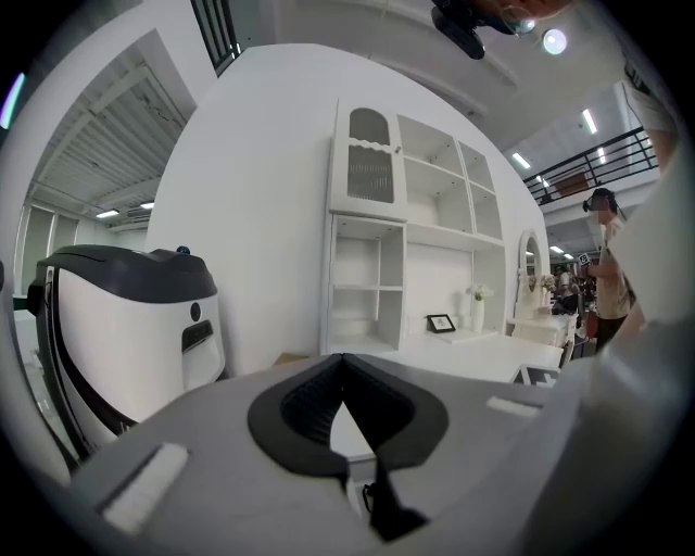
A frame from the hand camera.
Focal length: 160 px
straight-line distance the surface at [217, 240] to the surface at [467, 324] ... 1530 mm.
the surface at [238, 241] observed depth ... 719 mm.
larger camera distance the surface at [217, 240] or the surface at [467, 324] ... The surface at [467, 324].
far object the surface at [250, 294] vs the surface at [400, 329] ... The surface at [250, 294].
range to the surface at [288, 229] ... 757 mm.
